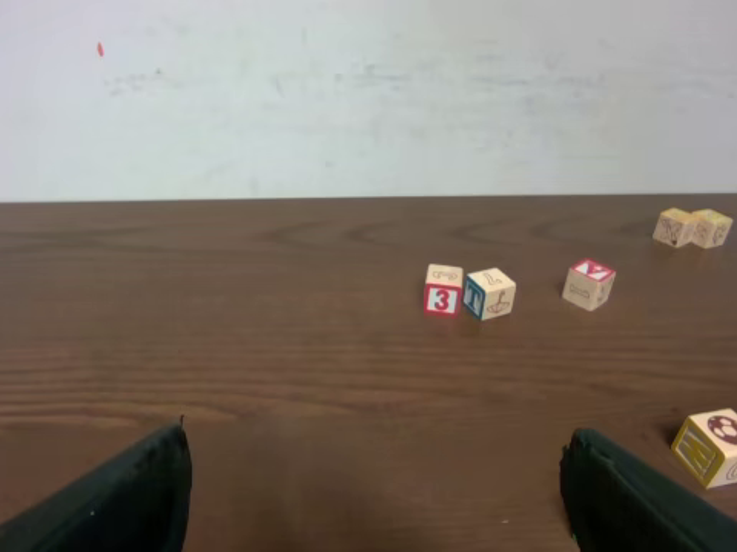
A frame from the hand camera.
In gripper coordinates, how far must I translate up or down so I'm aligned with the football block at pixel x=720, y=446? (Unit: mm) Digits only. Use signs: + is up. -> -132
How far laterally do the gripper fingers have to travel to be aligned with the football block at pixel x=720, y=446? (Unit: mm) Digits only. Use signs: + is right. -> 190
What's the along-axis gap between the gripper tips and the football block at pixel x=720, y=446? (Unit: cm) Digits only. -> 13.3
